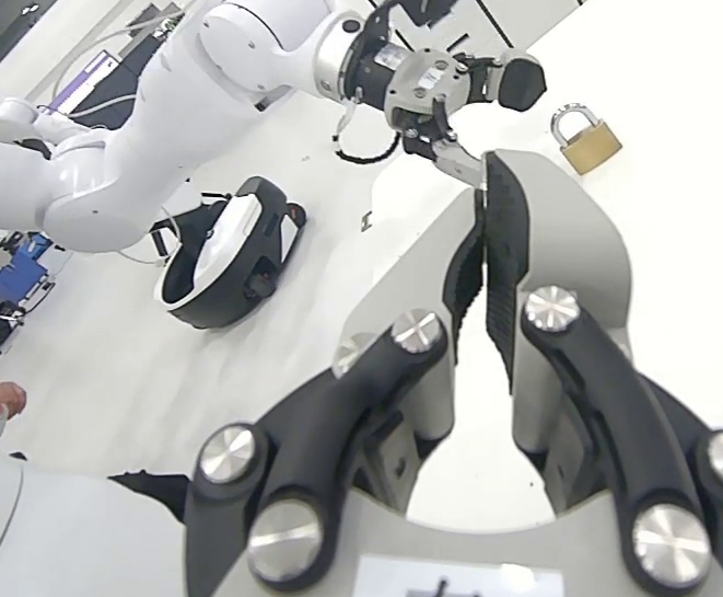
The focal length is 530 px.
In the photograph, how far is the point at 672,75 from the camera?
1.261 feet

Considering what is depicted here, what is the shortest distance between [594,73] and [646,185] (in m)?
0.19

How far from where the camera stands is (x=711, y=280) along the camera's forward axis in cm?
27.6

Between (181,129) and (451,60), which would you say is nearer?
(451,60)

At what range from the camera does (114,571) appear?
0.45 m

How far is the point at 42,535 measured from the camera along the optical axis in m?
0.44

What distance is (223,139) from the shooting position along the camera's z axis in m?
0.50

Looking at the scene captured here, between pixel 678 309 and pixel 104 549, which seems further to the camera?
pixel 104 549

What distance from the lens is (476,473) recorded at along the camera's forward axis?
0.35 m

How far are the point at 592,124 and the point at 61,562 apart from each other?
0.51 m

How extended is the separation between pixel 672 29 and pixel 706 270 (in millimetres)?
286

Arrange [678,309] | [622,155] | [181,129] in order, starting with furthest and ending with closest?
[181,129] > [622,155] > [678,309]

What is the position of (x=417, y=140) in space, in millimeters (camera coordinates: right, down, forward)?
(48, -127, 412)

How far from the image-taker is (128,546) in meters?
0.46

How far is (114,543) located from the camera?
0.46 m

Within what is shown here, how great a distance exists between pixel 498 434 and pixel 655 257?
0.15 m

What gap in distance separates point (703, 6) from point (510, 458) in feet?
1.42

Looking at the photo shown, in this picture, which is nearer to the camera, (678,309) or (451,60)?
(678,309)

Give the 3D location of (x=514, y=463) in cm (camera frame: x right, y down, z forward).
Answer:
(9.5, 9.9, 32.7)

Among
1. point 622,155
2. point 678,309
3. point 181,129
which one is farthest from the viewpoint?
point 181,129

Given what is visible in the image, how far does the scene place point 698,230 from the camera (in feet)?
0.98

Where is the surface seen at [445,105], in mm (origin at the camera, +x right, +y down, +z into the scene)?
(69, -152, 395)

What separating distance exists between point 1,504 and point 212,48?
0.37m
